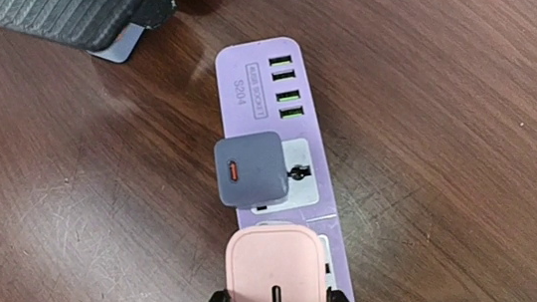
From this photo, how wide is the dark grey plug at <252, 171> in cm?

About 2.7 centimetres, judging by the image.

Need depth of the purple power strip from the camera. I need it in cm.

18.1 centimetres, roughly.

Depth to the dark grey plug at <252, 171>, please. I need it in cm.

13.3 centimetres.

